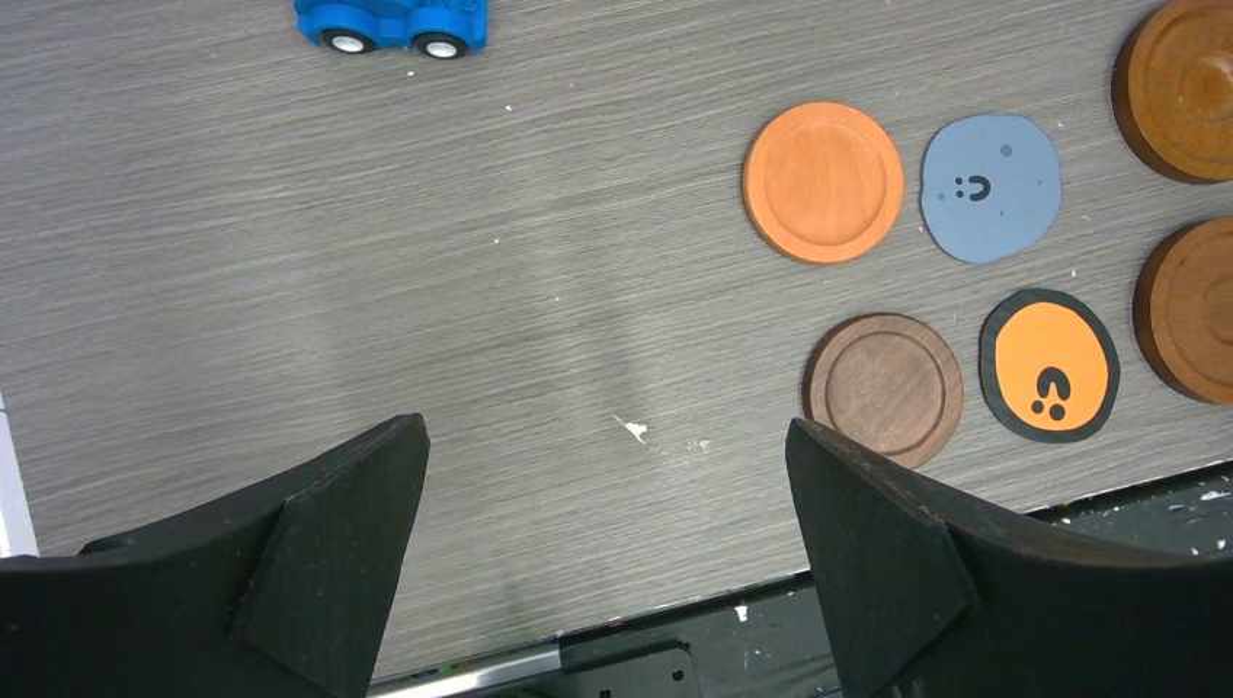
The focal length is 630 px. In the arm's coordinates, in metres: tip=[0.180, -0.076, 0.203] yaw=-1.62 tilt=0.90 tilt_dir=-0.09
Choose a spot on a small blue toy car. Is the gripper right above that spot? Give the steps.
Small blue toy car: at (429, 29)
Where the gripper would land: (589, 395)
Offset right in the picture ≈ -0.080 m
Offset up in the picture ≈ 0.184 m
Picture right, in the arm's axes = (cos(yaw), sin(yaw)) = (cos(-1.62), sin(-1.62)) = (-0.049, -0.999)
Picture up, in the arm's axes = (-sin(yaw), cos(yaw)) = (0.999, -0.049)
Move = offset right × picture right + offset up × picture up = -0.080 × (-0.049, -0.999) + 0.184 × (0.999, -0.049) = (0.188, 0.071) m
Goal = tip + move = (0.180, -0.076) + (0.188, 0.071) = (0.368, -0.005) m
Distance to move = √(0.188² + 0.071²) = 0.201 m
Lined up (within 0.02 m)? 0.201 ≥ 0.02, so no
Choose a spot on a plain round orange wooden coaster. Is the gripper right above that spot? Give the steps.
Plain round orange wooden coaster: at (823, 167)
Where the gripper would land: (589, 395)
Offset right in the picture ≈ 0.129 m
Offset up in the picture ≈ 0.125 m
Picture right, in the arm's axes = (cos(yaw), sin(yaw)) = (cos(-1.62), sin(-1.62)) = (-0.049, -0.999)
Picture up, in the arm's axes = (-sin(yaw), cos(yaw)) = (0.999, -0.049)
Move = offset right × picture right + offset up × picture up = 0.129 × (-0.049, -0.999) + 0.125 × (0.999, -0.049) = (0.119, -0.135) m
Goal = tip + move = (0.180, -0.076) + (0.119, -0.135) = (0.299, -0.211) m
Distance to move = √(0.119² + (-0.135)²) = 0.180 m
Lined up (within 0.02 m)? 0.180 ≥ 0.02, so no
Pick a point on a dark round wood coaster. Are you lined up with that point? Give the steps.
Dark round wood coaster: at (884, 381)
Where the gripper would land: (589, 395)
Offset right in the picture ≈ 0.164 m
Offset up in the picture ≈ 0.007 m
Picture right, in the arm's axes = (cos(yaw), sin(yaw)) = (cos(-1.62), sin(-1.62)) = (-0.049, -0.999)
Picture up, in the arm's axes = (-sin(yaw), cos(yaw)) = (0.999, -0.049)
Move = offset right × picture right + offset up × picture up = 0.164 × (-0.049, -0.999) + 0.007 × (0.999, -0.049) = (-0.001, -0.164) m
Goal = tip + move = (0.180, -0.076) + (-0.001, -0.164) = (0.179, -0.240) m
Distance to move = √((-0.001)² + (-0.164)²) = 0.164 m
Lined up (within 0.02 m)? 0.164 ≥ 0.02, so no
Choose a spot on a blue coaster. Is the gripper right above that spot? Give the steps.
Blue coaster: at (990, 188)
Where the gripper would land: (589, 395)
Offset right in the picture ≈ 0.229 m
Offset up in the picture ≈ 0.117 m
Picture right, in the arm's axes = (cos(yaw), sin(yaw)) = (cos(-1.62), sin(-1.62)) = (-0.049, -0.999)
Picture up, in the arm's axes = (-sin(yaw), cos(yaw)) = (0.999, -0.049)
Move = offset right × picture right + offset up × picture up = 0.229 × (-0.049, -0.999) + 0.117 × (0.999, -0.049) = (0.106, -0.235) m
Goal = tip + move = (0.180, -0.076) + (0.106, -0.235) = (0.286, -0.311) m
Distance to move = √(0.106² + (-0.235)²) = 0.258 m
Lined up (within 0.02 m)? 0.258 ≥ 0.02, so no
